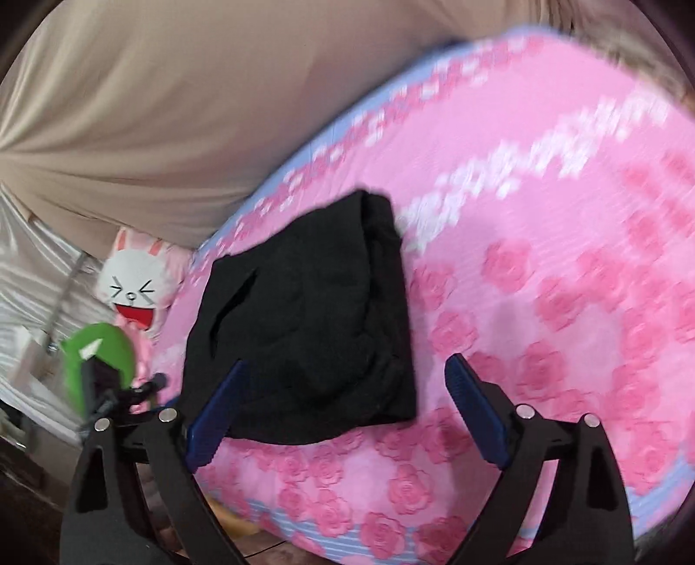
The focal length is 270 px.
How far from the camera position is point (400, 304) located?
16.6cm

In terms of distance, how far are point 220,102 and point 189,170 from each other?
21.1cm

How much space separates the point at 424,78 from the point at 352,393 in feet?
1.583

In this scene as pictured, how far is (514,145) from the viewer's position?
0.585 ft

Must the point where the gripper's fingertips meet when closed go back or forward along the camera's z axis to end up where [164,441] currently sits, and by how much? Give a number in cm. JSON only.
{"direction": "back", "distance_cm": 7.8}

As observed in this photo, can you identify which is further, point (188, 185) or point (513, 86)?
point (188, 185)

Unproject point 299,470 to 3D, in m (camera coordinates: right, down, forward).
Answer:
(-0.036, 0.142, 0.161)

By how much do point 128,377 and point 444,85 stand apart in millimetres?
1144

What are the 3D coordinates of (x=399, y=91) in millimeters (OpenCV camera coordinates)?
(93, -339, 378)

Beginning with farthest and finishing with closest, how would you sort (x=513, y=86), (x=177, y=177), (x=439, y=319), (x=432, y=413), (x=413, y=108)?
1. (x=177, y=177)
2. (x=413, y=108)
3. (x=513, y=86)
4. (x=439, y=319)
5. (x=432, y=413)

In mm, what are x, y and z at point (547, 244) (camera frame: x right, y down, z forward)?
(123, -23, 129)

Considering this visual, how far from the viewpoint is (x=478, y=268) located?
15.8cm

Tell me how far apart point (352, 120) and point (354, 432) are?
49.8 cm

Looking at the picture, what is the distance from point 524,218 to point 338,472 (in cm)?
21.2

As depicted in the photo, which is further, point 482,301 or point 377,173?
point 377,173

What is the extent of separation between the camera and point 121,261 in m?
0.681

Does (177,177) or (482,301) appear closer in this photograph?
(482,301)

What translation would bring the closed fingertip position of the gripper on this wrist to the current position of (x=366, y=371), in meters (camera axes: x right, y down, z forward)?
(0.009, 0.010, 0.005)

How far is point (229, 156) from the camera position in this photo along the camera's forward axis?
0.506 meters

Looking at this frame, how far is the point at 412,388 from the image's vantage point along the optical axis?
0.139 metres

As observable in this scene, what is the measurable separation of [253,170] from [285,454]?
1.961 feet

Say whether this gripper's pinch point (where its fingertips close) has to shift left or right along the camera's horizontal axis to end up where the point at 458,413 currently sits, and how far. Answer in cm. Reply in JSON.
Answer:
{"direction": "right", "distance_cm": 5.8}

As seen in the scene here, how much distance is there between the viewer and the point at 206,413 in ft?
0.231

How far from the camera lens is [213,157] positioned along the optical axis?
496mm

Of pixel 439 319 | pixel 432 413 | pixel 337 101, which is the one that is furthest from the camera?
pixel 337 101

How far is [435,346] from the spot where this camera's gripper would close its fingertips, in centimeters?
5.7

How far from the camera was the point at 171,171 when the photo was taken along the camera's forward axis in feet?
1.650
